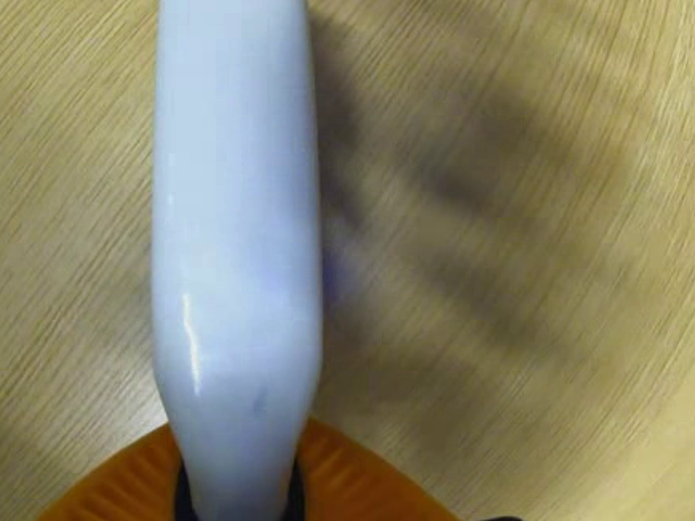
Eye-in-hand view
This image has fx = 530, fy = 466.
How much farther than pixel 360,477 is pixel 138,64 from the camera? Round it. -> 5 centimeters.
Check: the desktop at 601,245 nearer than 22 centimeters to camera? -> Yes.
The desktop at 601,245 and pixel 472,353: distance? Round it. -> 7 centimeters.
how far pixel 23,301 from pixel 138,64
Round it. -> 11 centimeters.
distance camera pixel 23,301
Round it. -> 15 centimeters.
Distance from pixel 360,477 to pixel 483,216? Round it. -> 10 centimeters.
